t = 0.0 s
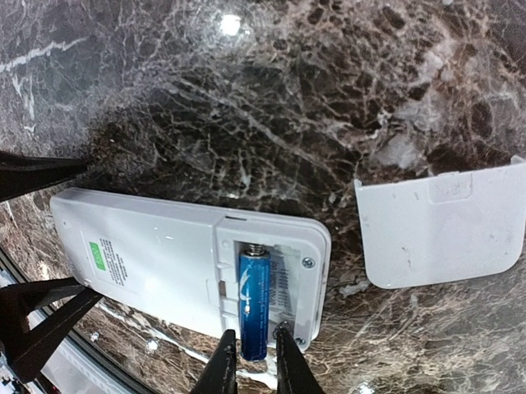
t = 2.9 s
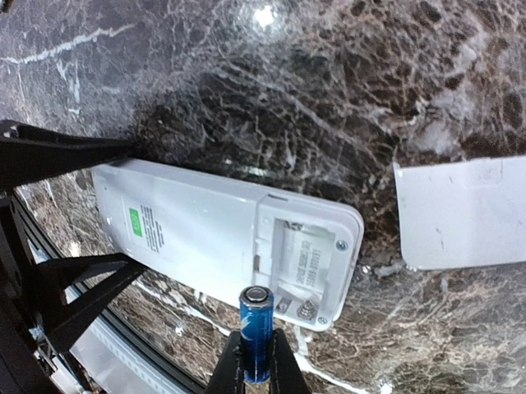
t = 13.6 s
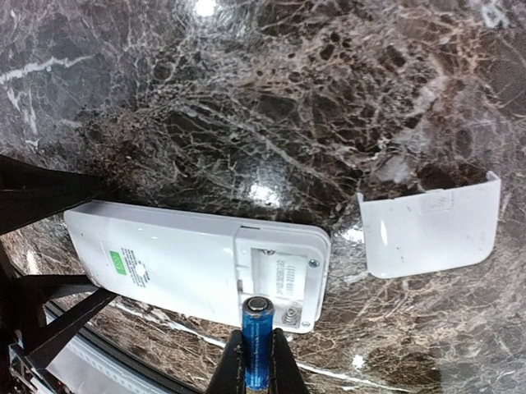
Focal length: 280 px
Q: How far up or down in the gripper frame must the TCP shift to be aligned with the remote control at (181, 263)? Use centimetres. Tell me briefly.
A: Nudge it 1.2 cm up.
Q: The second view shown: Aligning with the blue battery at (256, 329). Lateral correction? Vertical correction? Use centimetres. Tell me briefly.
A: 0.0 cm to the left and 1.9 cm up.
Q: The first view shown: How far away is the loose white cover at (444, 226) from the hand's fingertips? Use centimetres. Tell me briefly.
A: It measures 7.4 cm.
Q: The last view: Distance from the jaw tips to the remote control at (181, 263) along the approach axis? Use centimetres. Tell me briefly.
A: 3.0 cm more.
